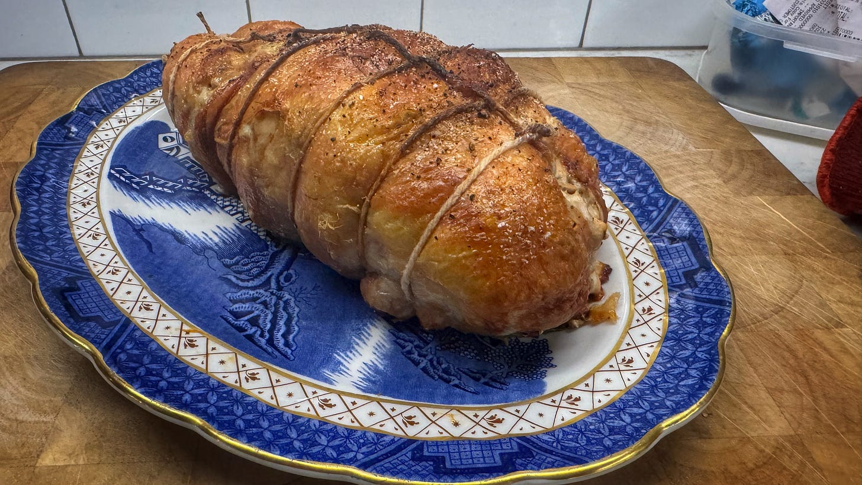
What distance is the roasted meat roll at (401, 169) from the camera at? About 36.9 cm
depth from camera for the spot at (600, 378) About 37.5 cm
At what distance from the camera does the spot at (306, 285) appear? About 42.8 cm
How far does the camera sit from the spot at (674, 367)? About 37.9 cm
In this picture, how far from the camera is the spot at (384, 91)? About 38.7 cm
